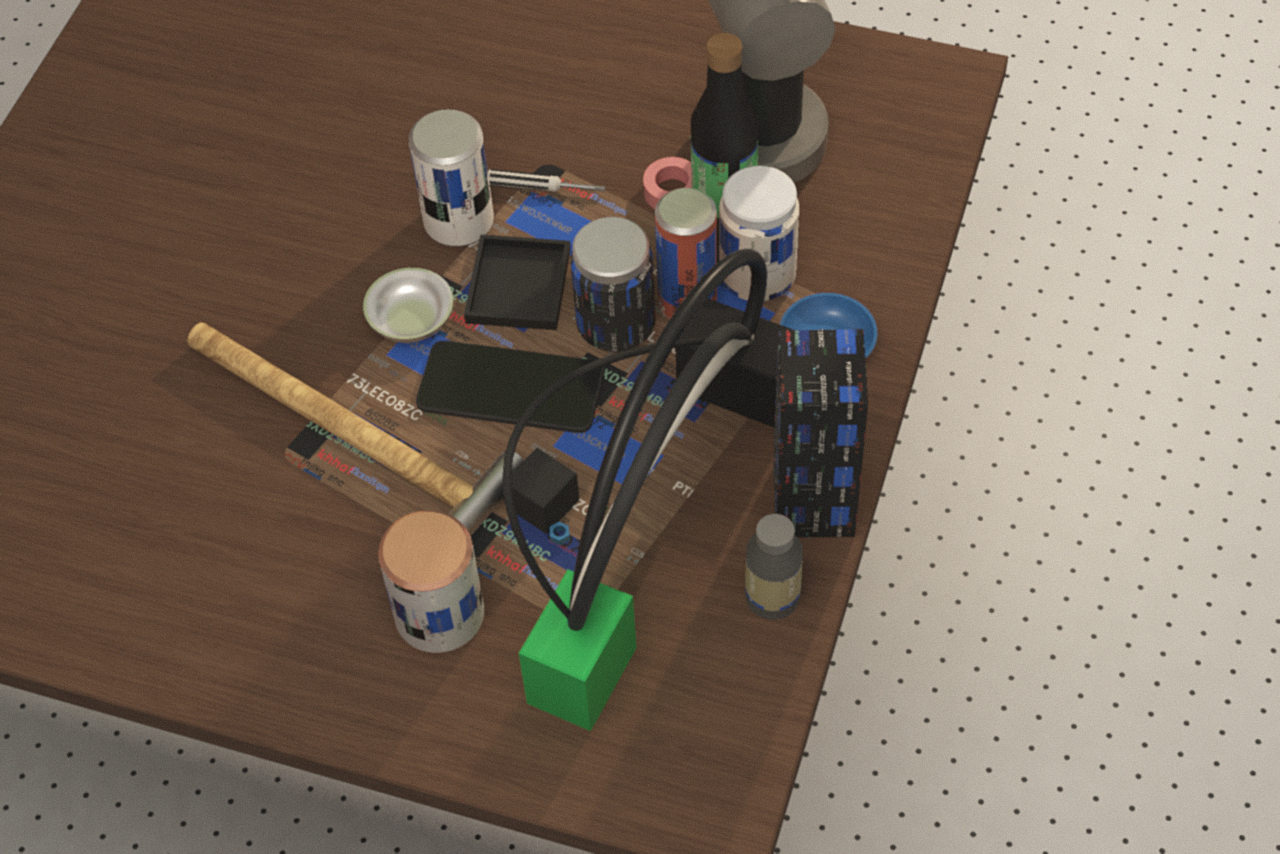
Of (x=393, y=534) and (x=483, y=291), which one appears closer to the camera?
(x=393, y=534)

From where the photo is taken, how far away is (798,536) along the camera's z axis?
1.784 metres

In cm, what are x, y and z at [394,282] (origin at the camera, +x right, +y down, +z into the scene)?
(-22.5, -13.2, 193.8)

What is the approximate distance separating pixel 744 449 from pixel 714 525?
0.268ft

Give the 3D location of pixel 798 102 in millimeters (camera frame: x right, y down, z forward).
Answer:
(147, -301, 1965)

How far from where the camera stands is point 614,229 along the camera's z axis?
1.837 m

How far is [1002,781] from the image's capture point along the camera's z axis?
2.358 metres

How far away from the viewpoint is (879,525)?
100.41 inches

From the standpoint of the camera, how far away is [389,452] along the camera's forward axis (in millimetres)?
1819

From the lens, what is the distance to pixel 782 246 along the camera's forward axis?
1.866m

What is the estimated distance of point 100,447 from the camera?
1861 mm

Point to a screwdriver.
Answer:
(533, 181)

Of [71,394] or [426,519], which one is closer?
[426,519]

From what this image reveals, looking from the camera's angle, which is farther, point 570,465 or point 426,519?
point 570,465

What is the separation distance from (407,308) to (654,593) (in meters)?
0.375

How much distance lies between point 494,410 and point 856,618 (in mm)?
766

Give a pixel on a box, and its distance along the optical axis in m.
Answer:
(820, 430), 1.653 m

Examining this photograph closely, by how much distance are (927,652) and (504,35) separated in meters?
0.868

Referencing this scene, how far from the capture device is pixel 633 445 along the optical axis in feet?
6.051
